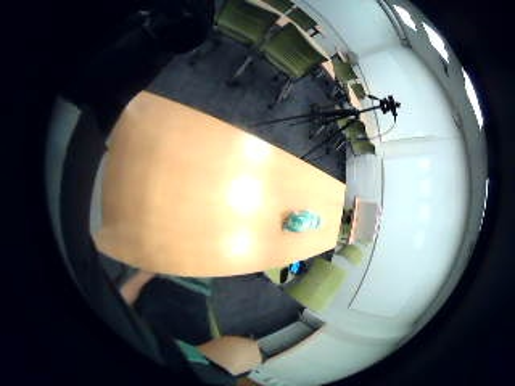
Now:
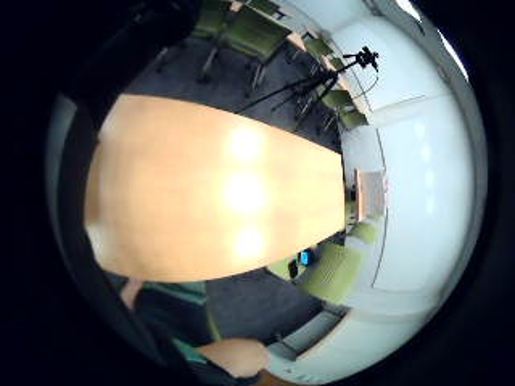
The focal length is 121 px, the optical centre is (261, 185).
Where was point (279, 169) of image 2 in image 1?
[297, 197]
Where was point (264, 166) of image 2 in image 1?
[288, 194]
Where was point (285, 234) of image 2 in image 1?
[291, 246]
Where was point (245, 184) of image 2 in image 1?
[273, 206]
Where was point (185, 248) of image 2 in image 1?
[223, 250]
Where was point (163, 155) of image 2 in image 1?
[218, 176]
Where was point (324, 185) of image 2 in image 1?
[326, 211]
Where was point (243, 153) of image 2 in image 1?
[276, 182]
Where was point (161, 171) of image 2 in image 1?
[215, 189]
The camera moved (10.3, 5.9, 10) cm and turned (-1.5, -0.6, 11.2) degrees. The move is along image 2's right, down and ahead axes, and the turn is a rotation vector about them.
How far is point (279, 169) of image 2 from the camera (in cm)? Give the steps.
Match in image 1: (297, 197)
Lens distortion: small
Corrected for the turn = (297, 197) rotated by (1.5, 0.6, -11.2) degrees = (300, 187)
Parallax in x = 300 - 279 = 21 px
Pixels from centre = 300 - 261 = 39 px
Depth = (focal length * move right - pixels from centre * move ahead) / parallax = (121 * 10.3 - 39 * 10) / 21 = (1246.3 - 390) / 21 = 856.3 / 21 = 40.8 cm
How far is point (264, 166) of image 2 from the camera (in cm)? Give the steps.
Match in image 1: (288, 194)
Lens distortion: small
Corrected for the turn = (288, 194) rotated by (1.5, 0.6, -11.2) degrees = (290, 185)
Parallax in x = 290 - 264 = 26 px
Pixels from centre = 290 - 261 = 29 px
Depth = (focal length * move right - pixels from centre * move ahead) / parallax = (121 * 10.3 - 29 * 10) / 26 = (1246.3 - 290) / 26 = 956.3 / 26 = 36.8 cm
